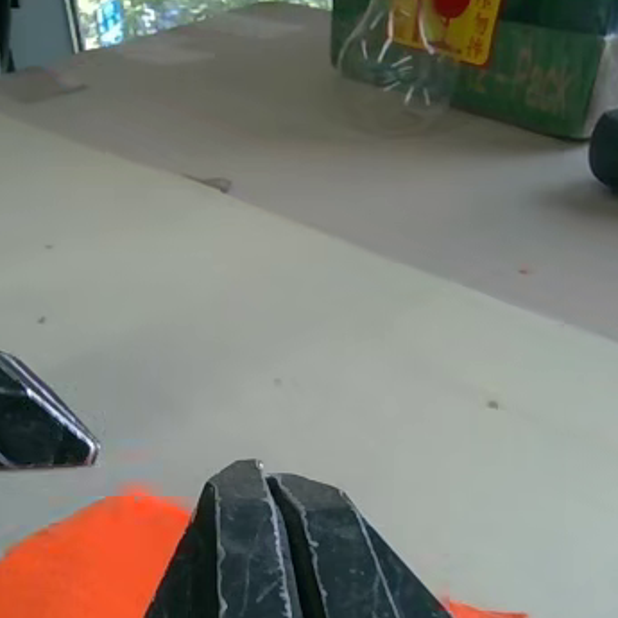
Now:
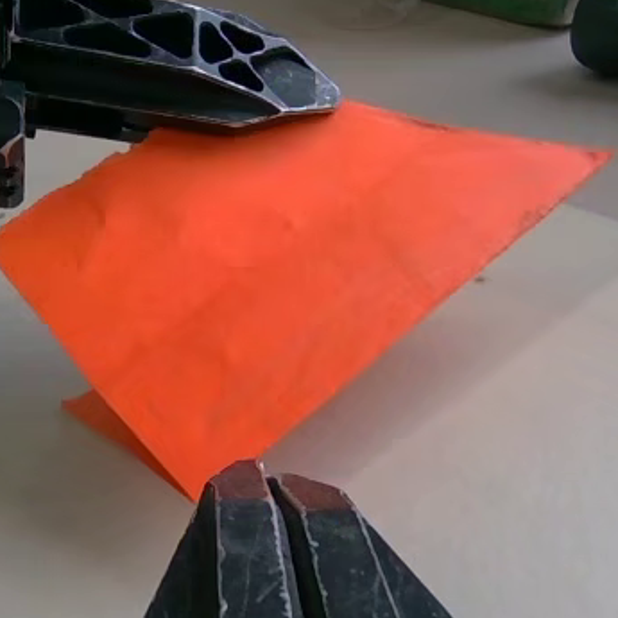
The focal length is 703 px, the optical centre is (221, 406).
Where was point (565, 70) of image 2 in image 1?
[583, 185]
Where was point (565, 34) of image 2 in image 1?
[584, 148]
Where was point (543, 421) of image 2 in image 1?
[541, 551]
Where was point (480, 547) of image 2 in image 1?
out of view
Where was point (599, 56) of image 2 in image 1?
[615, 174]
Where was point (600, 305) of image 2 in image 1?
[604, 432]
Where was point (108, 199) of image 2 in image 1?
moved
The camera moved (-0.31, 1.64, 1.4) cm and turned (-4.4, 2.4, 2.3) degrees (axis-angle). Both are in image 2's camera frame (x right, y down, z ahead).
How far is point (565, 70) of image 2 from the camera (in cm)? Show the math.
Match in image 1: (583, 185)
Lens distortion: small
Corrected for the turn = (583, 185) rotated by (4.4, -2.4, -2.3) degrees = (546, 115)
Shift in y = 115 − 70 = 45 px
Pixels from centre = 115 − 406 = -291 px
Depth = (focal length × move down − pixels from centre × move ahead) ÷ shift = (703 × 1.64 − (-291) × 1.4) ÷ 45 = (1152.92 − (-407.4)) ÷ 45 = 1560.32 ÷ 45 = 34.7 cm
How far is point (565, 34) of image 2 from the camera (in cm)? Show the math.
Match in image 1: (584, 148)
Lens distortion: small
Corrected for the turn = (584, 148) rotated by (4.4, -2.4, -2.3) degrees = (547, 77)
Shift in y = 77 − 34 = 43 px
Pixels from centre = 77 − 406 = -329 px
Depth = (focal length × move down − pixels from centre × move ahead) ÷ shift = (703 × 1.64 − (-329) × 1.4) ÷ 43 = (1152.92 − (-460.6)) ÷ 43 = 1613.52 ÷ 43 = 37.5 cm
